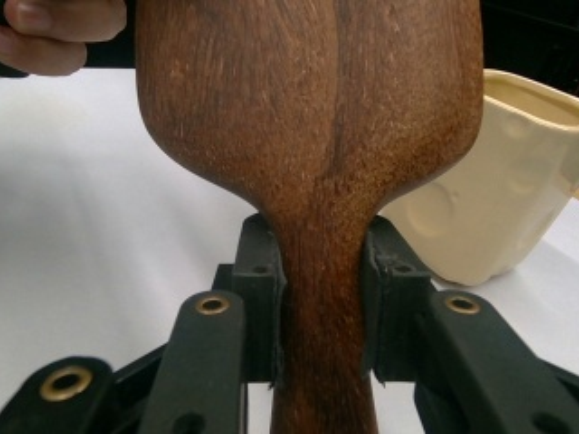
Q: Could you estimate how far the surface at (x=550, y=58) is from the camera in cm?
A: 133.8 cm
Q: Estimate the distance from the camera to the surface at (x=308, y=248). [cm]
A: 8.4 cm
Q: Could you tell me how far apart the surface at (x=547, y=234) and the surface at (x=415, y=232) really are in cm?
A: 14.8 cm
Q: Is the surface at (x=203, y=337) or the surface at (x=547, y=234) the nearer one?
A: The surface at (x=203, y=337)
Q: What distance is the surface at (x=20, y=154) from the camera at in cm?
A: 26.9 cm
